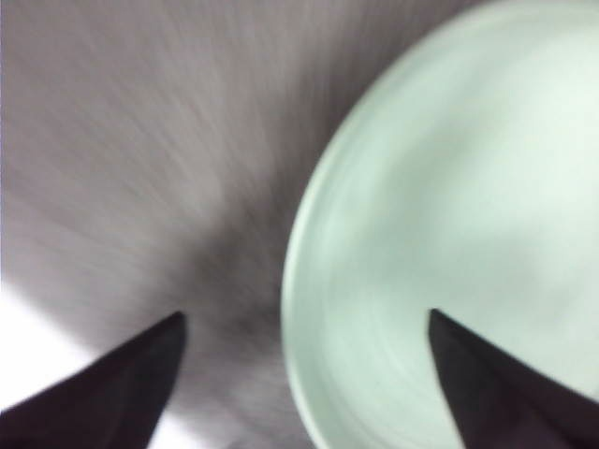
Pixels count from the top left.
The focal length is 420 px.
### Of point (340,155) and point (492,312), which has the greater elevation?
point (340,155)

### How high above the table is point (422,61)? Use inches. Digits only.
1.0

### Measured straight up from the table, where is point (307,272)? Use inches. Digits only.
0.6

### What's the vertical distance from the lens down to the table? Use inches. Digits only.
6.1

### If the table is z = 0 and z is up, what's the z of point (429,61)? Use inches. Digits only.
0.9

